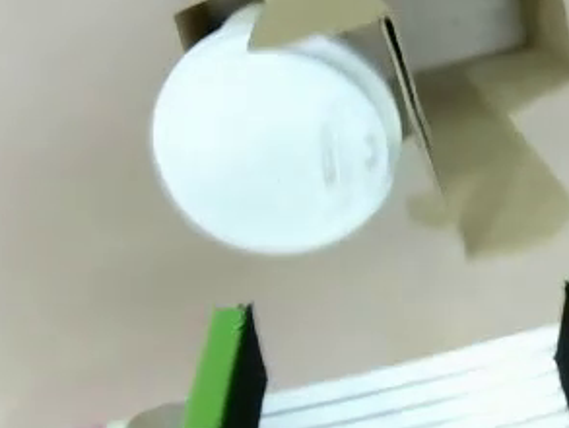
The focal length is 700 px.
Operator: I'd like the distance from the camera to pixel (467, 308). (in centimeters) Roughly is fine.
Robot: 48 cm.
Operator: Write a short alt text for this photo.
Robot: A blurry wrist-camera view of a round white item and brown cardboard above a gripper's fingertips.
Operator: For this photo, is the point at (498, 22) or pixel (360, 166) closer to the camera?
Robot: Pixel (360, 166).
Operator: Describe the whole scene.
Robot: A round white object sits against folded brown cardboard on a plain, pale beige surface. Green and black gripper parts show near the lower edge, and white strips run along the bottom right. The picture is bright and rather blurry.
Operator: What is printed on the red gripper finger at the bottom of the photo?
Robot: The finger is green and black, not red, and no print is visible on it.
